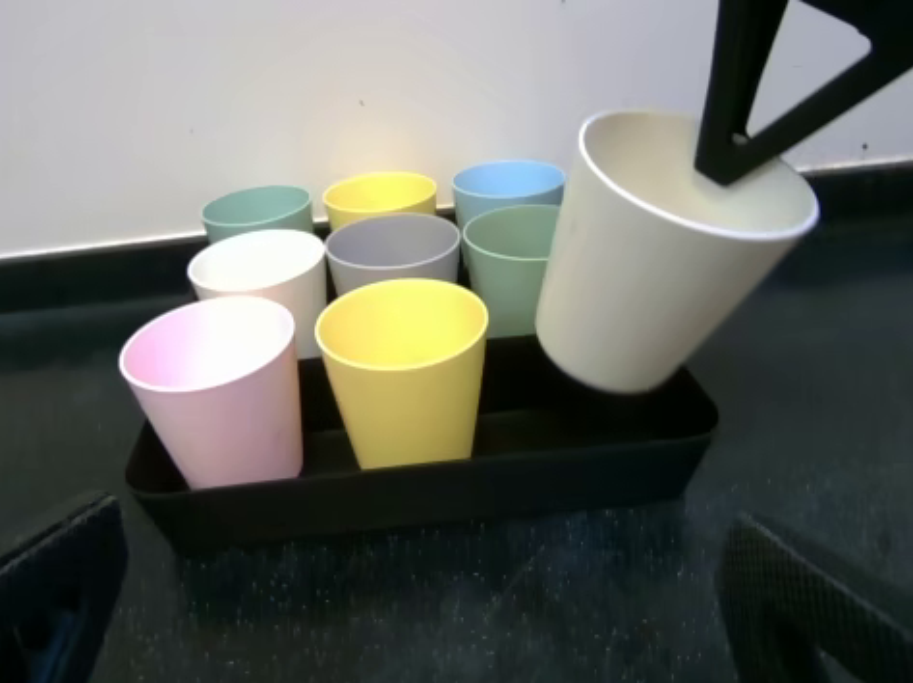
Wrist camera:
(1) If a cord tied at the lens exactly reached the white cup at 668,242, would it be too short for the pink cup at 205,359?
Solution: yes
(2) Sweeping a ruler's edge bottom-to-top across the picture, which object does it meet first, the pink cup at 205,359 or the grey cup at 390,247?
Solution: the pink cup
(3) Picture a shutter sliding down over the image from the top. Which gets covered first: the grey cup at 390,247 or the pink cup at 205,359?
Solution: the grey cup
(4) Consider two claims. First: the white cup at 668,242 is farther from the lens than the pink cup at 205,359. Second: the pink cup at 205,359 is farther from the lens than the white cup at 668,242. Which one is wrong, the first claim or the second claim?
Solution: the first claim
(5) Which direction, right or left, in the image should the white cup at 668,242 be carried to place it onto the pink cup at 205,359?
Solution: left
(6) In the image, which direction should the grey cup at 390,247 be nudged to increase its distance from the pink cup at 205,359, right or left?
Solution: right
